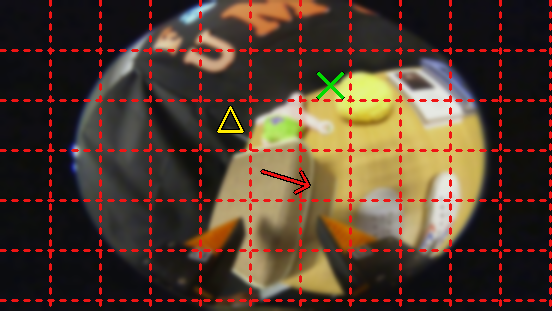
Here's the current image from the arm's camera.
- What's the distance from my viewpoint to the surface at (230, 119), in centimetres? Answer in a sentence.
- I'd say 91.5 cm.
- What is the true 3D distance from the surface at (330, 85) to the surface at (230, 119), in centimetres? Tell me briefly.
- 70.0 cm
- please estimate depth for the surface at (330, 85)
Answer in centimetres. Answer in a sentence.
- I'd estimate 54.8 cm.
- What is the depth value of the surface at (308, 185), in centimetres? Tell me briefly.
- Approximately 19.5 cm.
